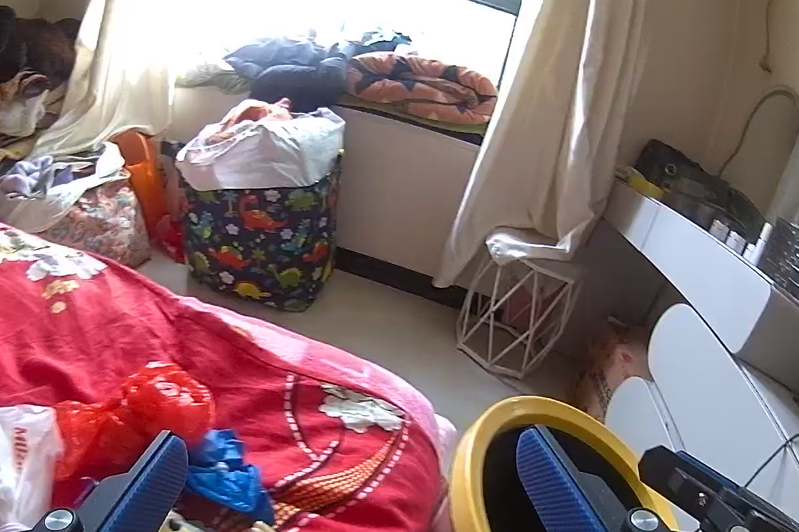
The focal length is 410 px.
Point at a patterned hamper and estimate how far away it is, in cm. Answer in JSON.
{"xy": [265, 245], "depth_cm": 115.2}
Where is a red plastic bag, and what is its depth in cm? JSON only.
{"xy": [107, 436], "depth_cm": 21.7}
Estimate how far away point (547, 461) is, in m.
0.091
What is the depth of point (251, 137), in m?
0.983
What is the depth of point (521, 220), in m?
1.209
